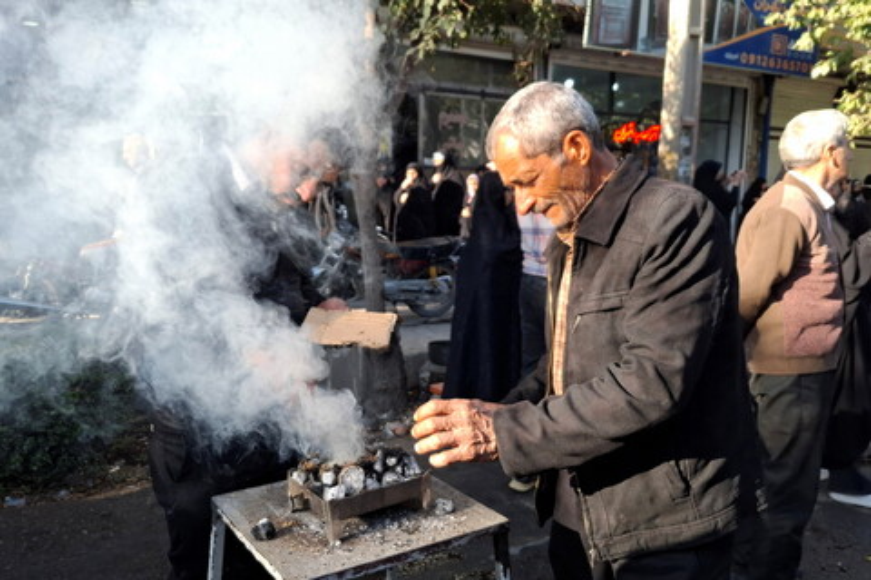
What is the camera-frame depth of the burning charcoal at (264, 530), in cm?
223.8
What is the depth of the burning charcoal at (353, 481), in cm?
240.0
